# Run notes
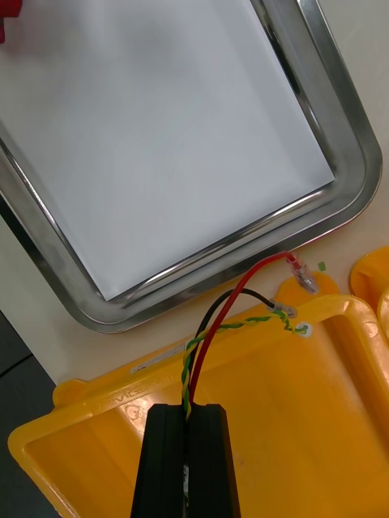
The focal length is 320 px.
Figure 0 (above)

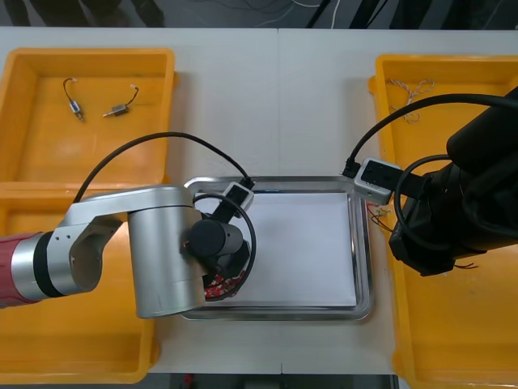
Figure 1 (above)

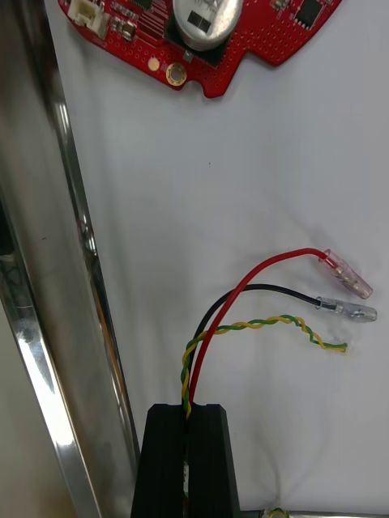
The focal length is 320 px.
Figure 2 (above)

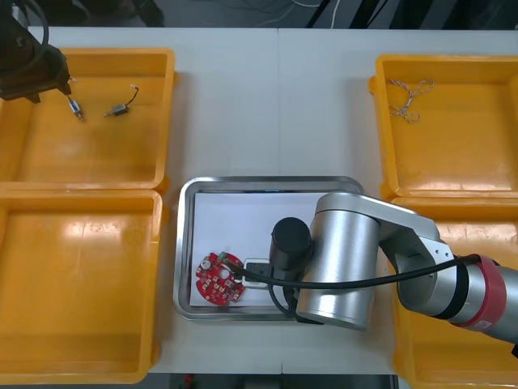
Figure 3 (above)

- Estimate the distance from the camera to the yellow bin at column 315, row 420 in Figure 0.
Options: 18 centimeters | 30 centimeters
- 30 centimeters
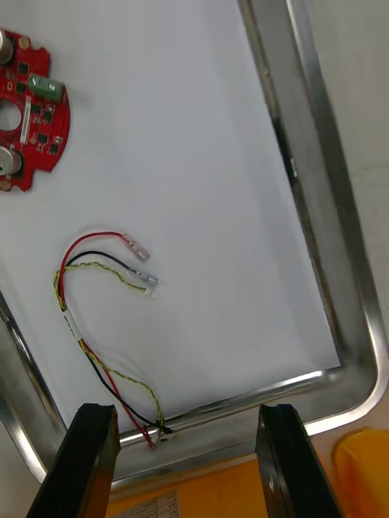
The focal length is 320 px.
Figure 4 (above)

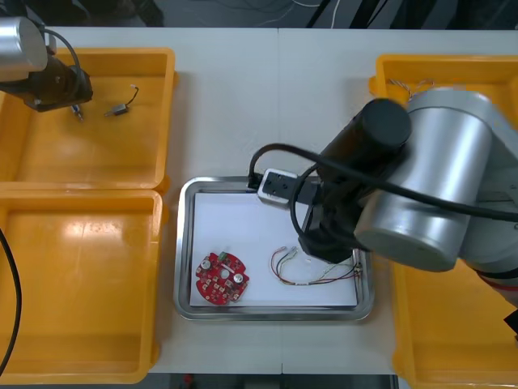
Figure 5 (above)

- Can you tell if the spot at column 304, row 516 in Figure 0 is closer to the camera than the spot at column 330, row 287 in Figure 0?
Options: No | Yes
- No
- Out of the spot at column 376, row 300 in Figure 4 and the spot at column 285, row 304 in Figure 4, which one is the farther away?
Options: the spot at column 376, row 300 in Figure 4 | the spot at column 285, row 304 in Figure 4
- the spot at column 285, row 304 in Figure 4
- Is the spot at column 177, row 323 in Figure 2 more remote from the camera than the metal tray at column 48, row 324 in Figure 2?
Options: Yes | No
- Yes
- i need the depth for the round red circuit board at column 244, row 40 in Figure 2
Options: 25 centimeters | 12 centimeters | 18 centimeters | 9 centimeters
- 9 centimeters
